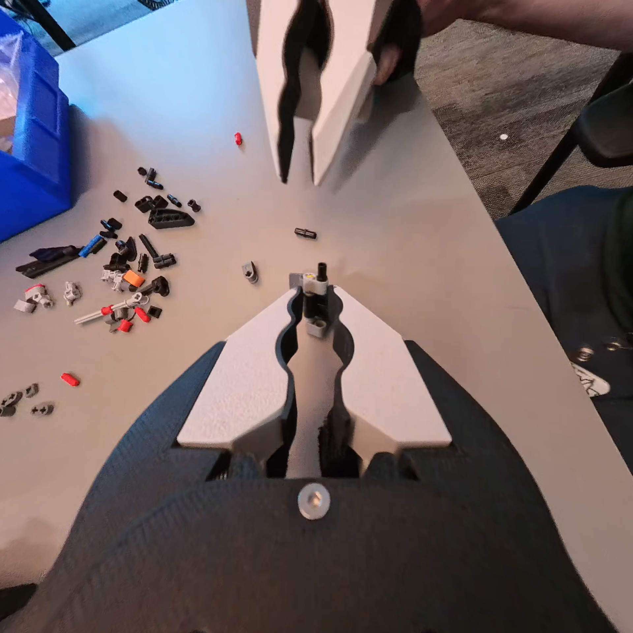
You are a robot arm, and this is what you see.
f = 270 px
point x=80, y=414 camera distance (centimeters): 19.0
point x=428, y=266 distance from lens (centimeters): 17.2
camera-nearest of point x=567, y=59 and point x=110, y=445: point x=110, y=445
point x=626, y=167 z distance from camera (centimeters): 89.9
depth to point x=456, y=36 (centimeters): 126.1
point x=456, y=36 / point x=567, y=59 distance (centimeters): 48.7
distance camera to point x=132, y=305 (centimeters): 20.5
d(point x=132, y=305, point x=110, y=445) (centimeters): 9.9
